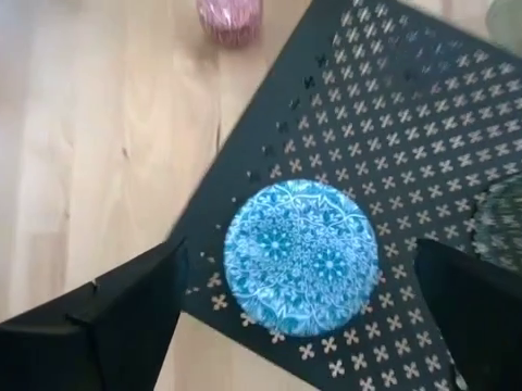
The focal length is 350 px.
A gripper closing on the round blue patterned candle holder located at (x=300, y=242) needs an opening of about 6.1 centimeters.
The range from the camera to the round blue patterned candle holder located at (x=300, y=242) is 14.1 centimeters.
